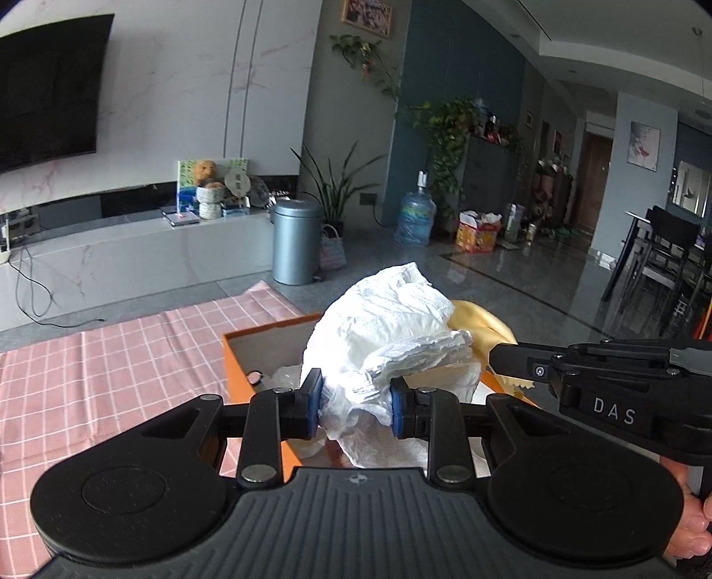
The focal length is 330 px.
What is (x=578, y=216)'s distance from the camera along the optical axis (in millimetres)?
4459

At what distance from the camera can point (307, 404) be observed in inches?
3.92

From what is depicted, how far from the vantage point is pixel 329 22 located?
1.493 m

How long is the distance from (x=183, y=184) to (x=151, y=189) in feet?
0.555

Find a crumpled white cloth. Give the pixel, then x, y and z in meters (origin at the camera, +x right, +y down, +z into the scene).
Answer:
(392, 330), at (0.015, 0.014, 0.141)

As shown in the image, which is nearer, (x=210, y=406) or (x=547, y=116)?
(x=210, y=406)

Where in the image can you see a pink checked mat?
[103, 370]

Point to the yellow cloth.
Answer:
(483, 321)

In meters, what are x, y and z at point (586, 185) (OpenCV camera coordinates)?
(3.686, -1.803, 4.211)

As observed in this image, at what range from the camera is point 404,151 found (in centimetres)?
228.8

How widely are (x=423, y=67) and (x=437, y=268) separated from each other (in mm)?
1547

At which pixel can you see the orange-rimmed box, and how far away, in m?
(267, 332), 0.323 m

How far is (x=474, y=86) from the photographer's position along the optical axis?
2.453 meters

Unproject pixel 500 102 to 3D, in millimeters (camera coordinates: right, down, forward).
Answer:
(1477, -2012, 2782)

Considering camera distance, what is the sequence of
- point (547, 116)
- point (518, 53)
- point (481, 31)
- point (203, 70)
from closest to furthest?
1. point (203, 70)
2. point (481, 31)
3. point (518, 53)
4. point (547, 116)

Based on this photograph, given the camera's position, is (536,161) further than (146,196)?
Yes

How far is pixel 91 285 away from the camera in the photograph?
1.090 m

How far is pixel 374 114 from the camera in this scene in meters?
2.009

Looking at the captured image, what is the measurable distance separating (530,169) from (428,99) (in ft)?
7.456

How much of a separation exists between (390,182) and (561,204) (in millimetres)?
3592

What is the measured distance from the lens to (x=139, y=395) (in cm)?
33.3
